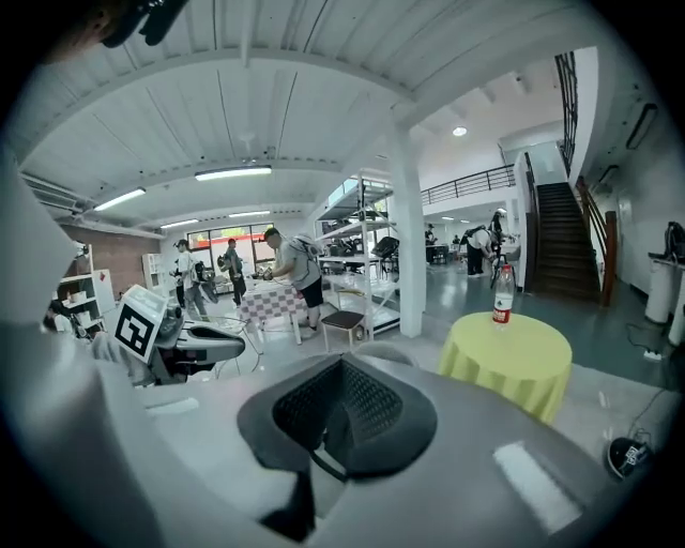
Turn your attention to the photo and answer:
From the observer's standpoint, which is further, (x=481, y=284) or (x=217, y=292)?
(x=217, y=292)

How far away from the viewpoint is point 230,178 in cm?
253.9

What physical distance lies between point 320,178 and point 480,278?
429.2 cm

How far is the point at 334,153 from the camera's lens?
2.449 m

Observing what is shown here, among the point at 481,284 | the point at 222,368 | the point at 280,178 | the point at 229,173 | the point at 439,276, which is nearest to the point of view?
the point at 222,368

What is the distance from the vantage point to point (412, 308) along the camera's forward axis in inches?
70.72

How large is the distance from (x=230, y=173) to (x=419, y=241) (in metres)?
2.746

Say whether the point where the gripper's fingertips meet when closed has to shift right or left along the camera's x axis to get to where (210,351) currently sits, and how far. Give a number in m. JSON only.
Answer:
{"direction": "left", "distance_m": 0.204}

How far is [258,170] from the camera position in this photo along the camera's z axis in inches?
78.79

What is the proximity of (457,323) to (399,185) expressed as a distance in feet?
5.056

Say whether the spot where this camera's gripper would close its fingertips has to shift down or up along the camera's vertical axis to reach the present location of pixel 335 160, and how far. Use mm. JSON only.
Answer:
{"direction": "up", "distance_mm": 2176}

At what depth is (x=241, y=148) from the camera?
180.5 centimetres

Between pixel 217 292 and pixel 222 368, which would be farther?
pixel 217 292

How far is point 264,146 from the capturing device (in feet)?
6.244

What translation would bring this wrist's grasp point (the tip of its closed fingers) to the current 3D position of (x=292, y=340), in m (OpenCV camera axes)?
(-0.674, 0.876, 1.923)

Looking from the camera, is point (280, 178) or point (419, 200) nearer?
point (419, 200)

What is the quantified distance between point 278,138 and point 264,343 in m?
2.895

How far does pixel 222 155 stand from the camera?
181.5 cm

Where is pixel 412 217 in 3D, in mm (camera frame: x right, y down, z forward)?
(765, -602, 1638)

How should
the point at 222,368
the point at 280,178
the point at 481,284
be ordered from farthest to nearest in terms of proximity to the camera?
the point at 280,178 > the point at 481,284 > the point at 222,368

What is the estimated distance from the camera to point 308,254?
2.006 metres

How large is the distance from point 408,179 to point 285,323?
2758 millimetres

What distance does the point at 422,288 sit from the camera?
1819 mm

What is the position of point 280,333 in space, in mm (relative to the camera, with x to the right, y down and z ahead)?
(-931, 916, 2241)

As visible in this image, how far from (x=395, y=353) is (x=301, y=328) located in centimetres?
201.6

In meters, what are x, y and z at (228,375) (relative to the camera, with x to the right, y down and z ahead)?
(-1.190, 1.069, 1.294)

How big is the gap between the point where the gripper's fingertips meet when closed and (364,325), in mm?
1842
